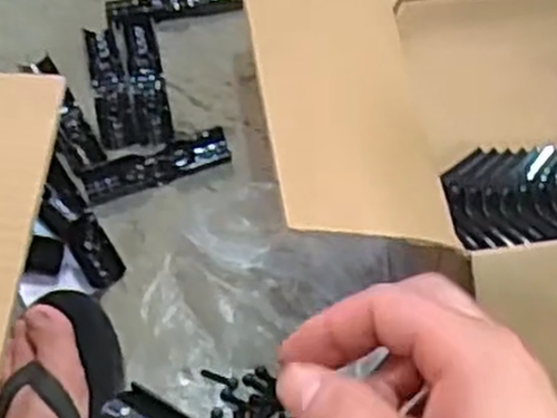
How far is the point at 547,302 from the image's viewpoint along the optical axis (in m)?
0.599

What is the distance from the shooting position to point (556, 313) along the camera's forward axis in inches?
23.65

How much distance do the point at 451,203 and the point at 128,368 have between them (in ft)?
0.925

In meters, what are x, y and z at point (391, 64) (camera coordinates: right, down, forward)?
(0.086, -0.110, 0.669)

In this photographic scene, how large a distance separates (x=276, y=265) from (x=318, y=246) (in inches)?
1.48

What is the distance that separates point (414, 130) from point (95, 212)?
28.9 centimetres

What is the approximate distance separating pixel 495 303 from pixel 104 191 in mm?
357

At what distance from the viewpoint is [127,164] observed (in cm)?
79.0

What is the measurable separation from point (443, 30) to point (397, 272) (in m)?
0.215

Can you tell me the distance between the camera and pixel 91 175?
779 millimetres

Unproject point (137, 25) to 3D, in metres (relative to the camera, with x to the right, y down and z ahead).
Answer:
(-0.135, -0.177, 0.851)

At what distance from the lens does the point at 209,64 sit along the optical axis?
83.8 centimetres

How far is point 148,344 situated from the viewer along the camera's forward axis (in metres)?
0.710

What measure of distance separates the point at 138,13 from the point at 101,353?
34.8 cm

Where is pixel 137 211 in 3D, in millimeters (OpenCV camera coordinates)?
(-122, 2, 771)

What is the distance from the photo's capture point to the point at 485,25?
0.754m

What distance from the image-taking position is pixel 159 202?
777 mm

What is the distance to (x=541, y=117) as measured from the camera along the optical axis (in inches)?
27.56
